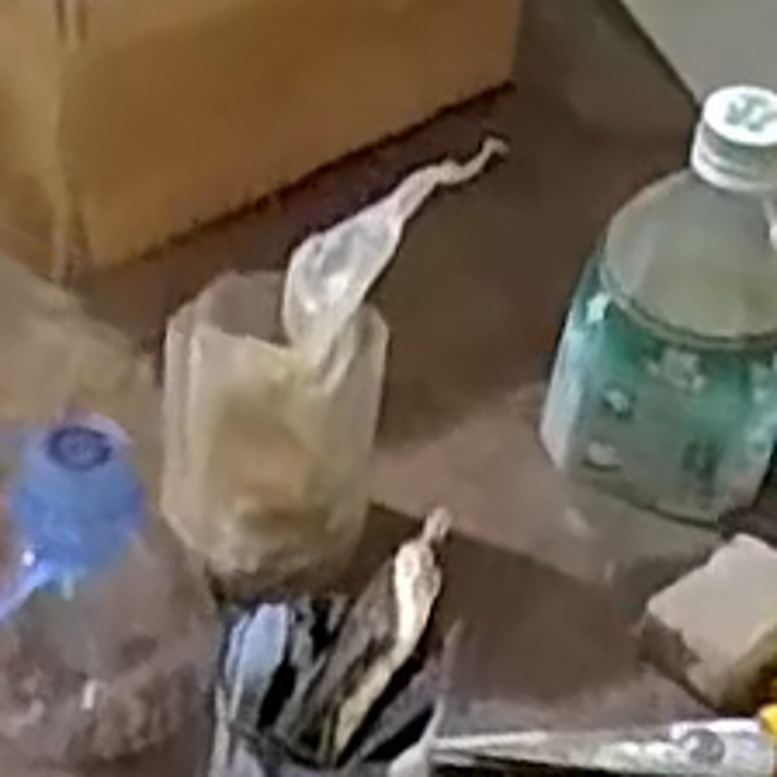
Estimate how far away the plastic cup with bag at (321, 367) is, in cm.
65.2
